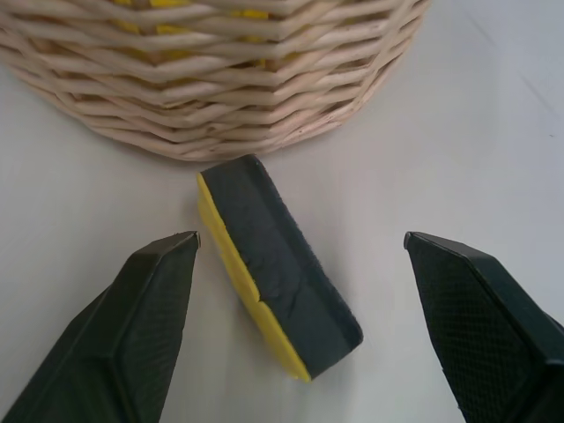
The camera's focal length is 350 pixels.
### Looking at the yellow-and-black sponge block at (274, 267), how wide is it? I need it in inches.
1.2 in

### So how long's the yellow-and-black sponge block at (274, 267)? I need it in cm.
7.5 cm

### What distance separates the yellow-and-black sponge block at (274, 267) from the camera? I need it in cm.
11.4 cm

